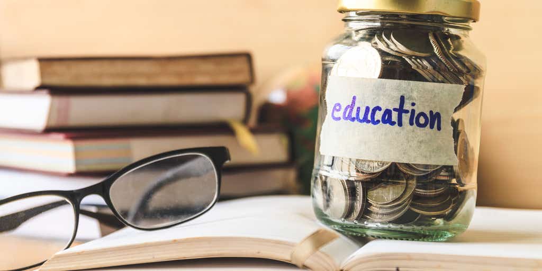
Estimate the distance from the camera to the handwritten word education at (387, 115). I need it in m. 0.421
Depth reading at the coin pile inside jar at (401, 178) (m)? 0.422
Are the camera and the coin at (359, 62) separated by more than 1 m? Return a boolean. False
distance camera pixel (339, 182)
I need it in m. 0.434
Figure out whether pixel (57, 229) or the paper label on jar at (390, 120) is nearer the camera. paper label on jar at (390, 120)
